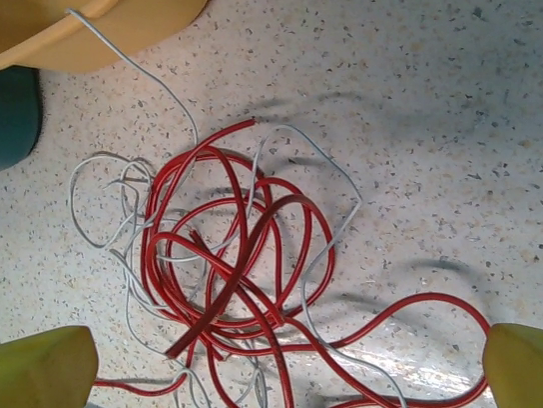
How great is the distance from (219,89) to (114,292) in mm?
153

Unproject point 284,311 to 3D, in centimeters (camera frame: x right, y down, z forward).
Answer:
(0.7, 5.7, 20.8)

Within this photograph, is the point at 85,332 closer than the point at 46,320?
Yes

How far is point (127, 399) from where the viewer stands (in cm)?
26.7

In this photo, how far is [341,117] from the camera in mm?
188

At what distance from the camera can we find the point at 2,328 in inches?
12.93

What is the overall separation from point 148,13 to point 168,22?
0.02 metres

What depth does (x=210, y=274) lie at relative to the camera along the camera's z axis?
0.22 meters

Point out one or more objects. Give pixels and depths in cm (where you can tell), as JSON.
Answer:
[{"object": "yellow bin", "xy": [113, 7], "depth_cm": 17.0}, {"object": "white cable", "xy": [117, 50]}]

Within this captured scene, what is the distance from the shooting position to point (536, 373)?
7.4 cm

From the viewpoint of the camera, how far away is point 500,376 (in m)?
0.09

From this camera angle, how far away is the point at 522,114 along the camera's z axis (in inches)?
6.05

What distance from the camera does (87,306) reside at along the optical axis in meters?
0.28

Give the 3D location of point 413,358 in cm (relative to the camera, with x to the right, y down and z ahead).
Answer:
(6.6, 7.2, 18.0)

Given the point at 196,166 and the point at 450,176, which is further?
the point at 196,166

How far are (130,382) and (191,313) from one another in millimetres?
82

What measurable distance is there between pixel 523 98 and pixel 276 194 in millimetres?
118
